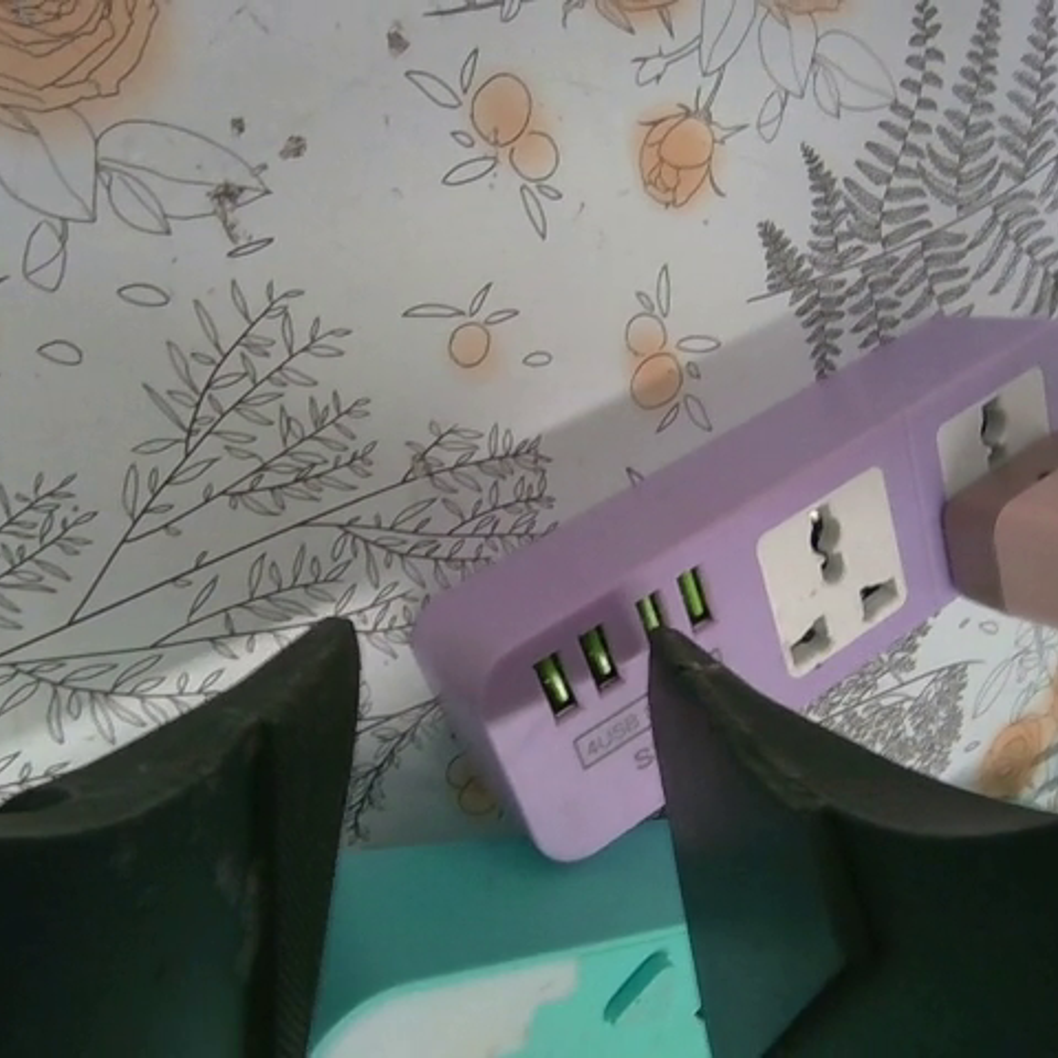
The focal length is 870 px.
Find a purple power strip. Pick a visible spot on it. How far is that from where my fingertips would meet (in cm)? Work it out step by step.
Where the fingertips would meet: at (501, 639), depth ≈ 14.9 cm
Purple power strip: at (907, 428), depth ≈ 17.3 cm
Ahead = object depth - fingertip depth = 17.3 - 14.9 = 2.4 cm
Right of the fingertips ≈ 8.2 cm
Down from the fingertips ≈ -3.9 cm
Distance = sqrt(ahead^2 + right^2 + down^2) = sqrt(2.4^2 + 8.2^2 + (-3.9)^2) = 9.4 cm
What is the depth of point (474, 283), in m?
0.16
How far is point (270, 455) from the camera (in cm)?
15.2
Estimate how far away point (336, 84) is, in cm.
14.3
